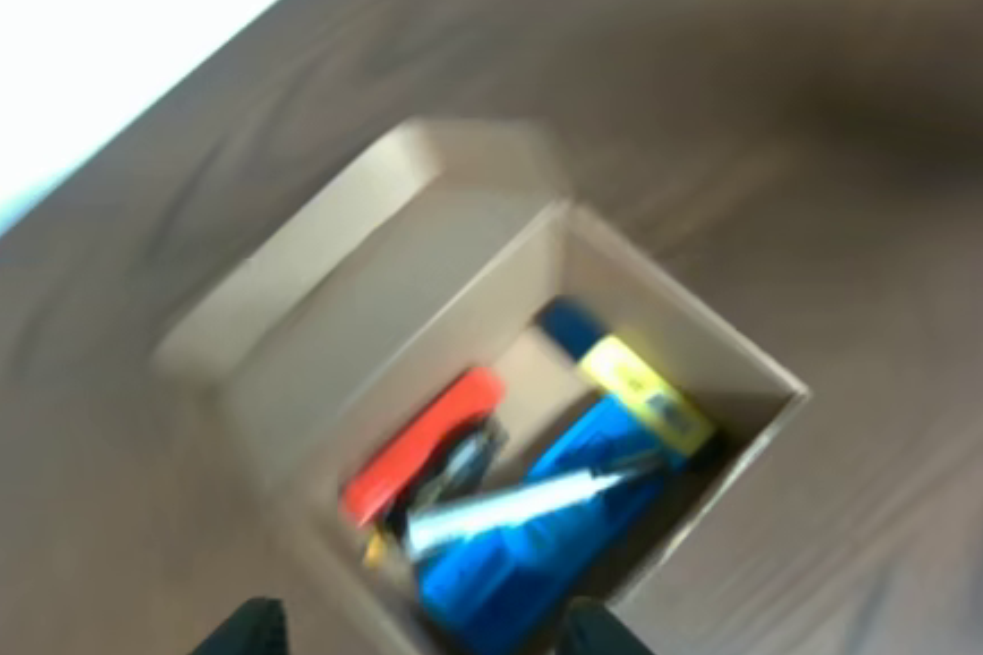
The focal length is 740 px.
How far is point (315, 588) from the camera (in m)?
0.40
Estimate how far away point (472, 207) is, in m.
0.39
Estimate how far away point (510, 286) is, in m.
0.36
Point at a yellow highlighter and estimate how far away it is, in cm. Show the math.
Pixel: (608, 361)
Opposite edges: (547, 308), (704, 446)
Apparent span = √((704 − 547)² + (446 − 308)²) = 209 px
Real span ≈ 11.2 cm
Distance = focal length × real span ÷ apparent span = 740 × 11.2 ÷ 209 = 39.7 cm
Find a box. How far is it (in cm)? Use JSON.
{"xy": [388, 295], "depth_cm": 37.1}
